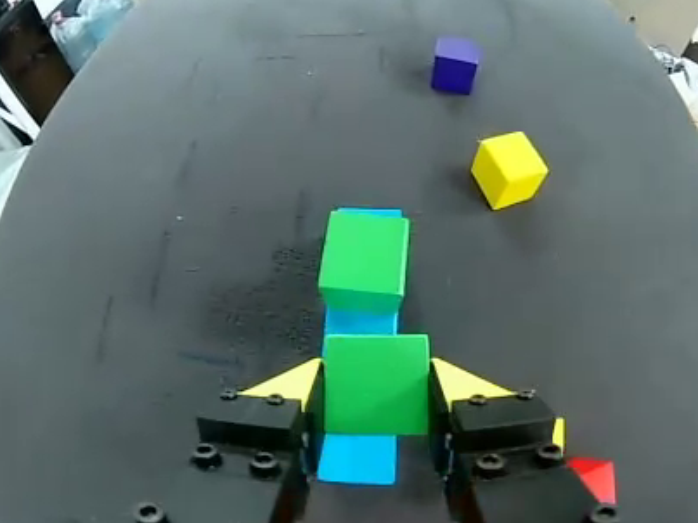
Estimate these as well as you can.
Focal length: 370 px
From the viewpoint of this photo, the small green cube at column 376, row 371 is 10.4 centimetres away.
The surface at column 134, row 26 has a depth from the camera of 31.9 centimetres.
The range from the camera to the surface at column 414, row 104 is 23.7 centimetres.
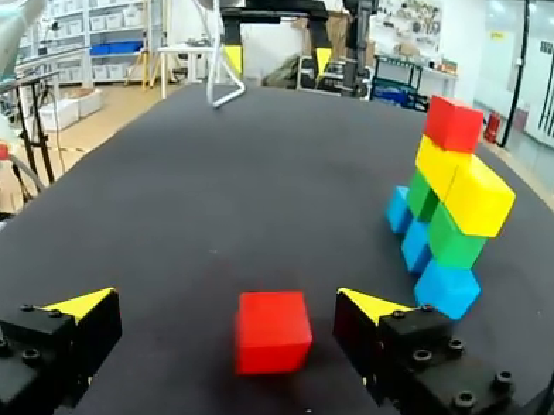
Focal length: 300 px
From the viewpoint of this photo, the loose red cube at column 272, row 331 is 12.1 centimetres away.
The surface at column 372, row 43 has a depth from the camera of 342.6 centimetres.
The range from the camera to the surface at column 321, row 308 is 17.1 centimetres.
